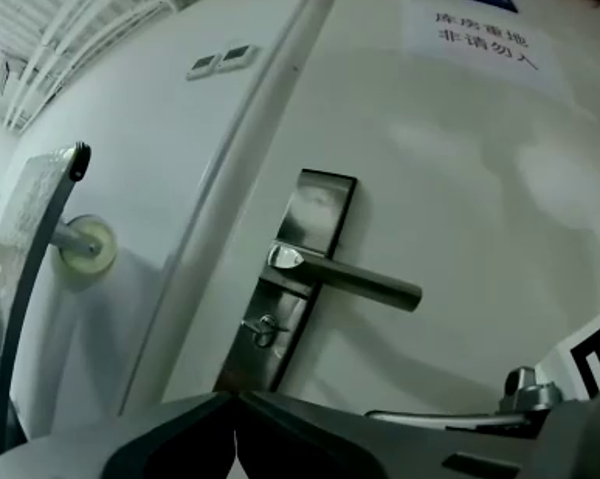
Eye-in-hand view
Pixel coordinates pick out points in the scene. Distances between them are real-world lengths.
I'm wondering how far pixel <78, 189> is from pixel <248, 148>. Roughly is fine.
~670 mm.
Is the door lock less than 600 mm away from where the picture was taken?
Yes.
what's the real distance pixel <428, 296> to pixel <93, 225>
Roughly is fine.
~539 mm.
Can you see a handle?
Yes.
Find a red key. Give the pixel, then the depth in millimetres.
I'd need a view that shows the red key, and this one doesn't.
